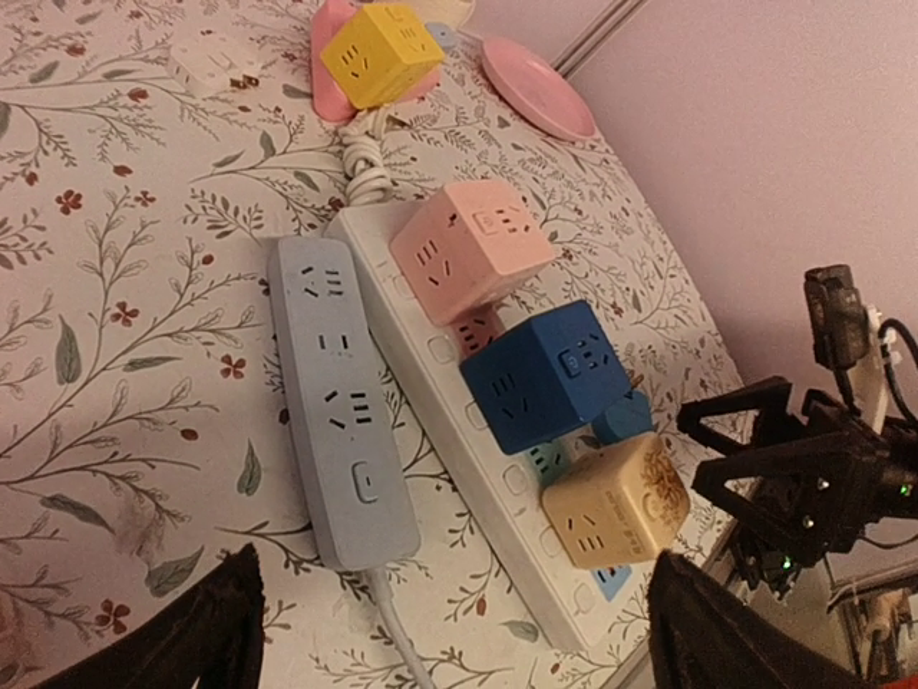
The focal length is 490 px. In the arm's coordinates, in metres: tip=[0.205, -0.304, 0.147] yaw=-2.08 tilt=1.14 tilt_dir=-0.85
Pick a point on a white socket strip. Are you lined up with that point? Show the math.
White socket strip: pixel (575, 603)
Spot straight below the gripper: (275, 593)
Gap right in the image ≈ 0.158 m
Gap up in the image ≈ 0.001 m
Image right, in the arm's axes = (cos(yaw), sin(yaw)) = (cos(-2.08), sin(-2.08)) = (-0.487, -0.873)
Image up, in the arm's axes = (-sin(yaw), cos(yaw)) = (0.873, -0.487)
Move = gap right * image right + gap up * image up = 0.158 * (-0.487, -0.873) + 0.001 * (0.873, -0.487) = (-0.076, -0.138) m
New position = tip + move = (0.205, -0.304) + (-0.076, -0.138) = (0.129, -0.442) m
Length of the move = sqrt((-0.076)^2 + (-0.138)^2) = 0.158 m
Lined up (within 0.02 m)? 0.158 >= 0.02, so no
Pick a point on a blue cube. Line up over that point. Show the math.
Blue cube: pixel (550, 373)
Spot straight below the gripper: (275, 593)
Gap right in the image ≈ 0.091 m
Gap up in the image ≈ 0.104 m
Image right, in the arm's axes = (cos(yaw), sin(yaw)) = (cos(-2.08), sin(-2.08)) = (-0.487, -0.873)
Image up, in the arm's axes = (-sin(yaw), cos(yaw)) = (0.873, -0.487)
Move = gap right * image right + gap up * image up = 0.091 * (-0.487, -0.873) + 0.104 * (0.873, -0.487) = (0.046, -0.130) m
New position = tip + move = (0.205, -0.304) + (0.046, -0.130) = (0.251, -0.434) m
Length of the move = sqrt(0.046^2 + (-0.130)^2) = 0.138 m
Lined up before moving (within 0.02 m)? 0.138 >= 0.02, so no
